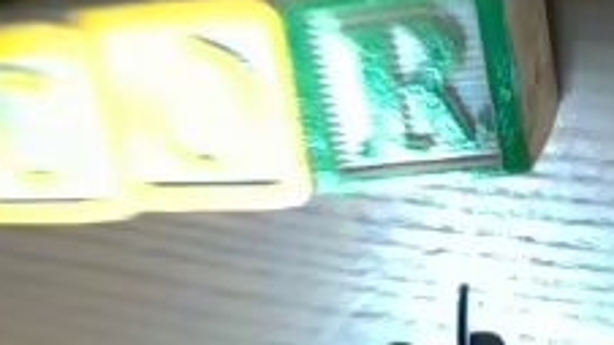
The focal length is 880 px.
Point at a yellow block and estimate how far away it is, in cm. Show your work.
Position in the image: (194, 52)
Edges: (177, 2), (213, 208)
Span in pixels = √((213 - 177)² + (208 - 2)²) = 209 px
True span ≈ 3.2 cm
Distance = focal length × true span / span in pixels = 880 × 3.2 / 209 = 13.5 cm
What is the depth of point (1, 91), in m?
0.141
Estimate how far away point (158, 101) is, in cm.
13.3
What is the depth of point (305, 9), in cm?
12.1
